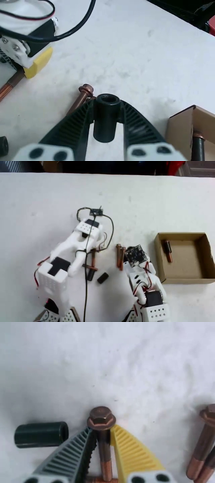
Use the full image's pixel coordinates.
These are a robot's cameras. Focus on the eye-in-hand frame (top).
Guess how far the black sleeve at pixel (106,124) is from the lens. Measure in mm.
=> 128
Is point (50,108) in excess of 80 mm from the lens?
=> yes
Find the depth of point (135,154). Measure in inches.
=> 2.9
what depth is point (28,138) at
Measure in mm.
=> 158
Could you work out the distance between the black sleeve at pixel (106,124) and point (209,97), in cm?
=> 23.4
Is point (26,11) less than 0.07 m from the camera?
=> no
